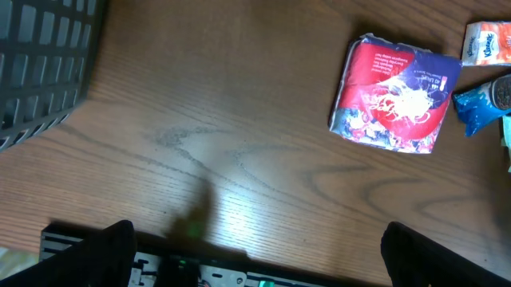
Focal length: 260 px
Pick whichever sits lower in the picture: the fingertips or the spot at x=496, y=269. The spot at x=496, y=269.
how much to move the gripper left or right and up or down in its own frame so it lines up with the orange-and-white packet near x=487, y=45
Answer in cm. 28.8 centimetres right / 4.2 centimetres up.
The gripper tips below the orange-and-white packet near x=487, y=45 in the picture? Yes.
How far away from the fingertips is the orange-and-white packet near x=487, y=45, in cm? 40.0 centimetres.
